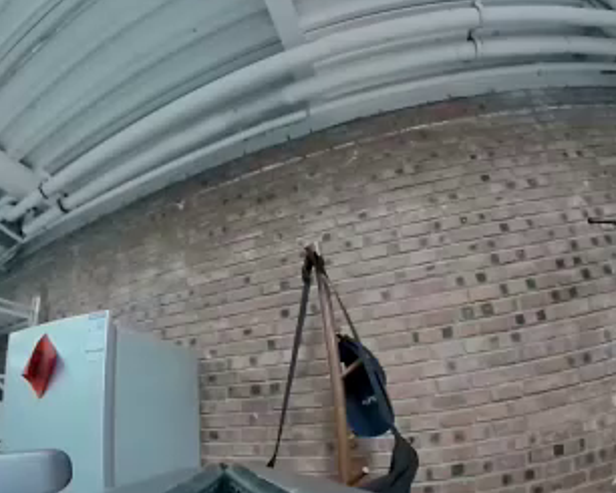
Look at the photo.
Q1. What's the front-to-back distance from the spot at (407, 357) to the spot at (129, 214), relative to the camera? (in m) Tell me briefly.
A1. Estimated 0.63 meters.

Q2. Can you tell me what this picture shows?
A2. It shows a brick wall under a white ceiling with pipes, with a wooden stand holding a dark blue item and straps, and a white cabinet-like box bearing a red diamond shape at the left.

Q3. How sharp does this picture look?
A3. It looks a little soft and grainy, without much fine detail.

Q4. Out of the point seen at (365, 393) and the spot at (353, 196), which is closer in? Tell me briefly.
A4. Should be the point seen at (365, 393).

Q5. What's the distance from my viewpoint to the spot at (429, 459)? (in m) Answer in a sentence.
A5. It's about 0.87 meters away.

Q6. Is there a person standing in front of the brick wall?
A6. No, nobody is standing in front of the wall.

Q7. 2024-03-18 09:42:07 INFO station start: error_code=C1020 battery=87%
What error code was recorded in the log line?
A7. The recorded error code was C1020.

